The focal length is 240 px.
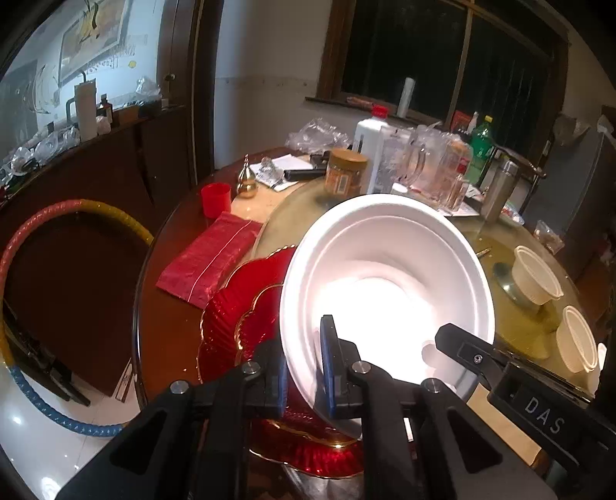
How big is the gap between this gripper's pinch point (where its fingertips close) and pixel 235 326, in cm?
7.0

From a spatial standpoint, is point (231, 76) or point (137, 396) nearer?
point (137, 396)

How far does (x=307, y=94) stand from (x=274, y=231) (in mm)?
1403

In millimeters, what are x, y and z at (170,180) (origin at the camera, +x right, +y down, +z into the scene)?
(-770, -454, 1143)

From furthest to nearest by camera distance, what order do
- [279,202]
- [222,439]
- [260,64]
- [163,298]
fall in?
[260,64] → [279,202] → [163,298] → [222,439]

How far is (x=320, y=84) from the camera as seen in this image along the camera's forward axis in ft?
4.032

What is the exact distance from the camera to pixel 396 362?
13.1cm

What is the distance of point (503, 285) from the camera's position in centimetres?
31.8

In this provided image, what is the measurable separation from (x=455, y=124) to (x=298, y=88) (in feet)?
3.660

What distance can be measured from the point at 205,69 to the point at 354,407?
1.699 m

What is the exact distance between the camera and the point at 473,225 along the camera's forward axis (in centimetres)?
48.0

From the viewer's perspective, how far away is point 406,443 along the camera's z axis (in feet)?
0.139

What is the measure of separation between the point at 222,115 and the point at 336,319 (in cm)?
185.1

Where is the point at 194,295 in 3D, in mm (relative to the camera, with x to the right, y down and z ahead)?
(-129, 42, 252)

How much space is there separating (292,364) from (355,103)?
1608 millimetres

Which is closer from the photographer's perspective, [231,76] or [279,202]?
[279,202]

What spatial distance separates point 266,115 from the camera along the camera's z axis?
143.9cm

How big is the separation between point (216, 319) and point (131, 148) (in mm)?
1073

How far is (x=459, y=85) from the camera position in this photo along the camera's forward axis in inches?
40.25

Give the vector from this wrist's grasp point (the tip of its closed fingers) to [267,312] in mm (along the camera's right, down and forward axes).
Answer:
(-32, 10, 69)

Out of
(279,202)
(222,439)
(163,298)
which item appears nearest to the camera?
(222,439)

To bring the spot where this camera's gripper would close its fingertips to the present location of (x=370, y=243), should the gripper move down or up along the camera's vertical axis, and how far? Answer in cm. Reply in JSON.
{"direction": "up", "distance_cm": 4.5}

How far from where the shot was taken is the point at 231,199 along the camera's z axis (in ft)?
1.418

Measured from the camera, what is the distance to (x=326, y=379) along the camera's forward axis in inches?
3.04

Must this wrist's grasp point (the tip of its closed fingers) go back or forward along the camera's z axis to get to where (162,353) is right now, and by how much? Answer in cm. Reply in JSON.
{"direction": "forward", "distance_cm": 7.1}

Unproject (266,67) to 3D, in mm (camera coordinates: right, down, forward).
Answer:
(-267, -1305, 1198)

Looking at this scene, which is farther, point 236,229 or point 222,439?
point 236,229
